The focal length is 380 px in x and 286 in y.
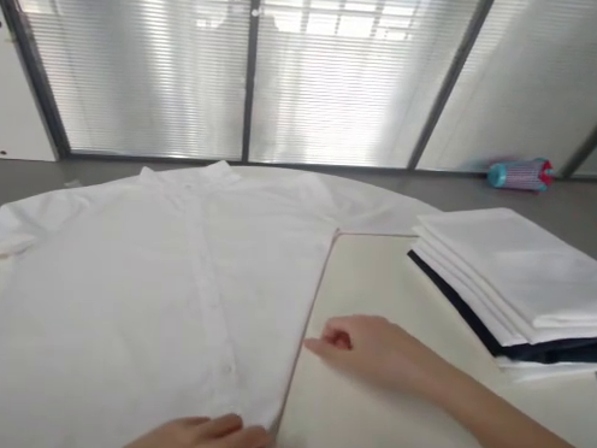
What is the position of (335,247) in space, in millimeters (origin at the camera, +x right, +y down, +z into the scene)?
(54, 45, 584)

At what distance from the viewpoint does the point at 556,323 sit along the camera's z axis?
1.216 feet

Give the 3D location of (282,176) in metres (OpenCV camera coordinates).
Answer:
(-0.035, -0.129, 0.768)

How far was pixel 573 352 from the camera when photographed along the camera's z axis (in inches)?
16.60

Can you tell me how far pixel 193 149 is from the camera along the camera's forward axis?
503.2cm

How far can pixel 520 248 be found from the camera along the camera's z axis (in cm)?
45.5

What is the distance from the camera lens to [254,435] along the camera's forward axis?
273 mm

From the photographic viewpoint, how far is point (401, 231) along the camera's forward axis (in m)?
0.645

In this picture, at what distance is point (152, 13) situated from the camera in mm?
3120

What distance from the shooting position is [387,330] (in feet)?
1.216

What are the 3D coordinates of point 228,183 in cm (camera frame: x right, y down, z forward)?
(-13.8, -10.4, 72.9)

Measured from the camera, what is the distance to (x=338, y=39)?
664.8 cm

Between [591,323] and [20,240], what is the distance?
2.275 ft
